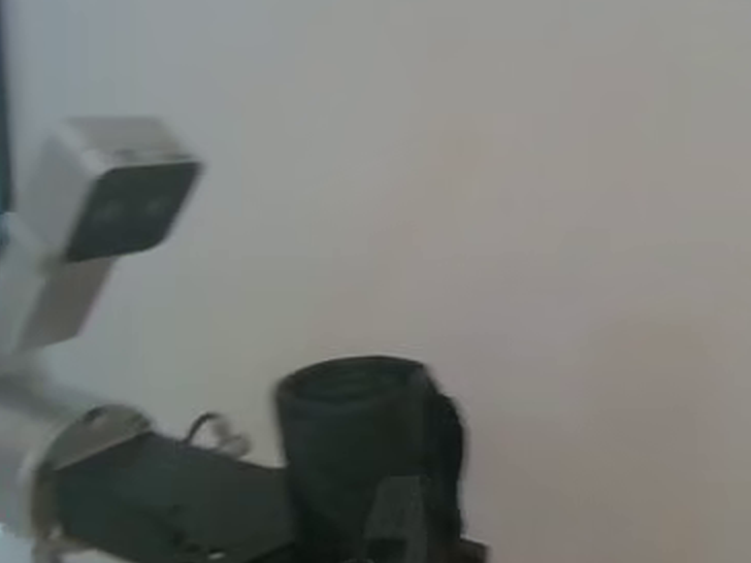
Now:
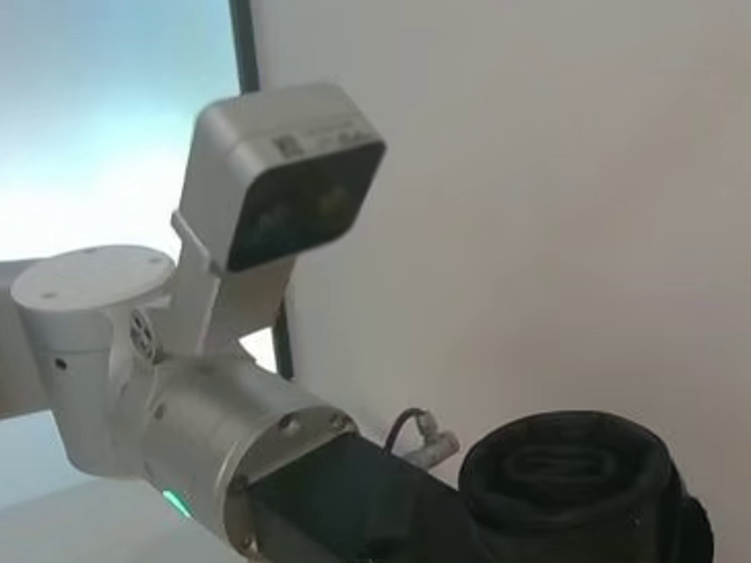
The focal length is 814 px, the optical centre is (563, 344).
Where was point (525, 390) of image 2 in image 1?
hidden
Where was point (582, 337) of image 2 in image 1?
hidden
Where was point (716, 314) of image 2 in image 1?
[480, 374]
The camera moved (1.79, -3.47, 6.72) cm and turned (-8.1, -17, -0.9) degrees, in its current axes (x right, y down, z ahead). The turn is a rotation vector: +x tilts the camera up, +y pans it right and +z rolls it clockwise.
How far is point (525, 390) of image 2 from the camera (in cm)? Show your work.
Same point in image 1: hidden, so can't triangulate
Depth by eye ≈ 56.6 cm
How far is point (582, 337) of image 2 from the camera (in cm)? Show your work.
Same point in image 1: hidden, so can't triangulate
Depth by eye ≈ 49.8 cm
